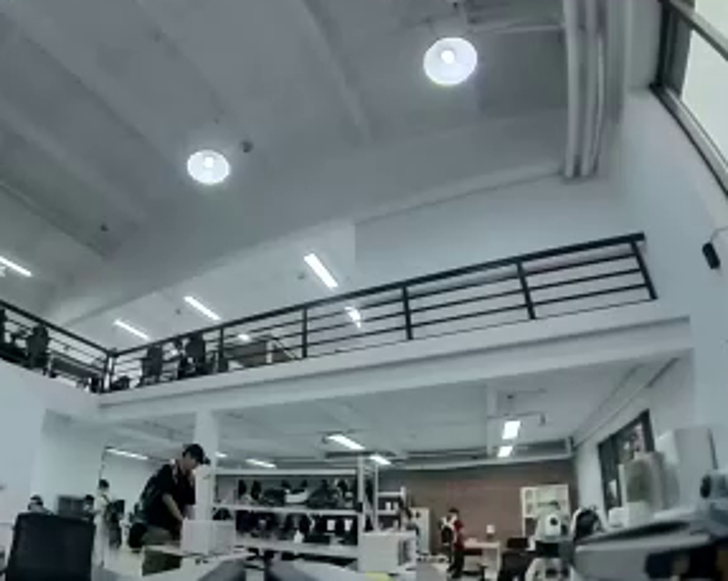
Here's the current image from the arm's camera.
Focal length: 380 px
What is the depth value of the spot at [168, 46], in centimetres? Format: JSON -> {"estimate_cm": 394.4}
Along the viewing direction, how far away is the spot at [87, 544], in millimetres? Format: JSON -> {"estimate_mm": 1417}
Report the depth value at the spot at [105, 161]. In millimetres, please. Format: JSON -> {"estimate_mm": 4872}
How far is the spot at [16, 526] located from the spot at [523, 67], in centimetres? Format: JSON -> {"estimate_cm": 652.3}
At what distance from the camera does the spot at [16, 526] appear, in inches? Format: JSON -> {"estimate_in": 48.2}
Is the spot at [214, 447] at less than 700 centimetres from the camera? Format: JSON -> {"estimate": true}
